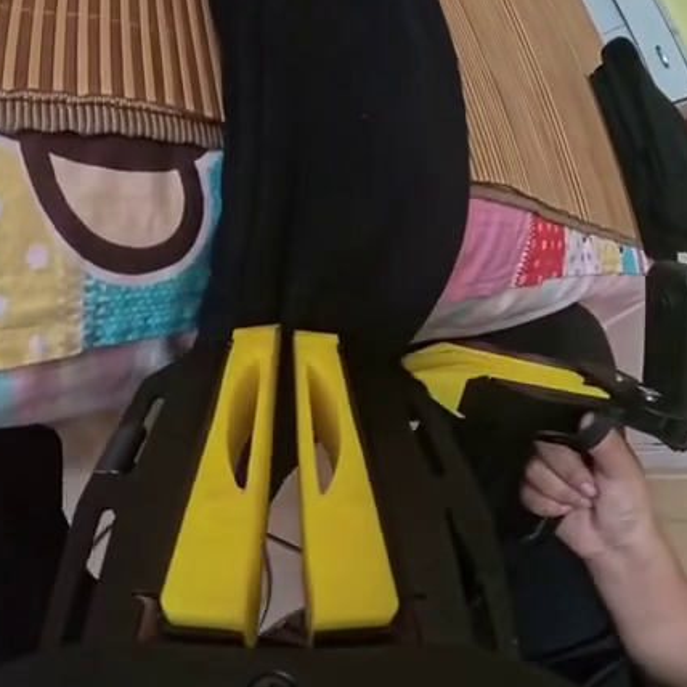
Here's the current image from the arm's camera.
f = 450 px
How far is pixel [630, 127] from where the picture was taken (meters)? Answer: 0.742 meters.
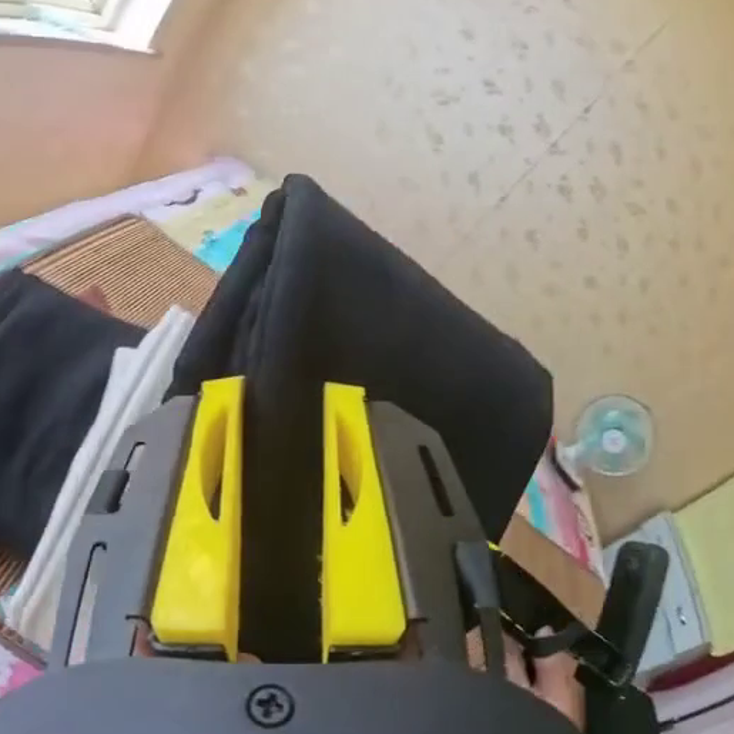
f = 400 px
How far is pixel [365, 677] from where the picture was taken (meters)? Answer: 0.048 meters.
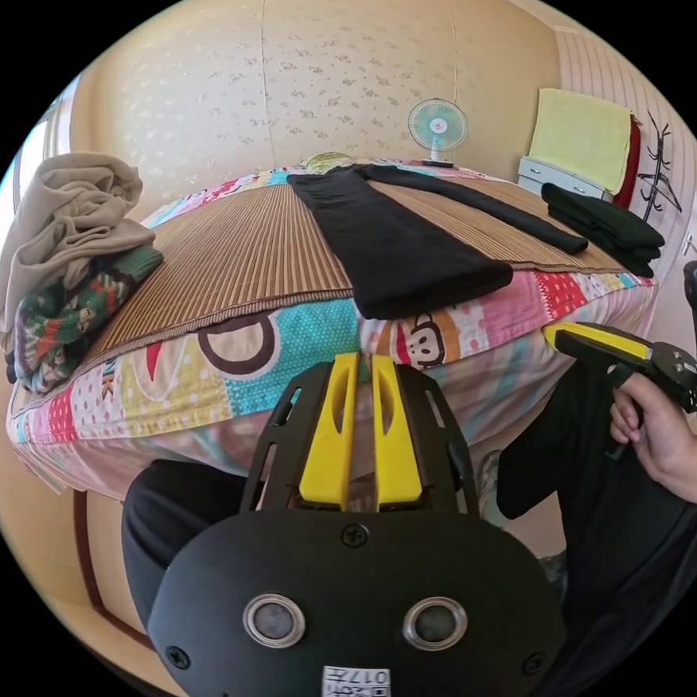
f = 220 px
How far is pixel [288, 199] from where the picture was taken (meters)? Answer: 0.564 meters.
